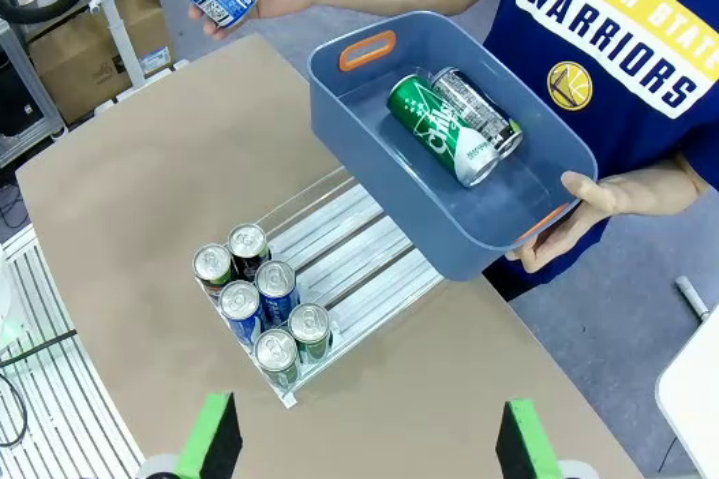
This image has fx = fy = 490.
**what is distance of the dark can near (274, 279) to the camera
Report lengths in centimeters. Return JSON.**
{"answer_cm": 60.7}

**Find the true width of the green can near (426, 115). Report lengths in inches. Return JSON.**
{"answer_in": 1.9}

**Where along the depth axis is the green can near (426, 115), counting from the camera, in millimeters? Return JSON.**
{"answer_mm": 498}

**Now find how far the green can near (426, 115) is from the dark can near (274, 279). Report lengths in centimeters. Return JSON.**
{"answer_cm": 27.1}

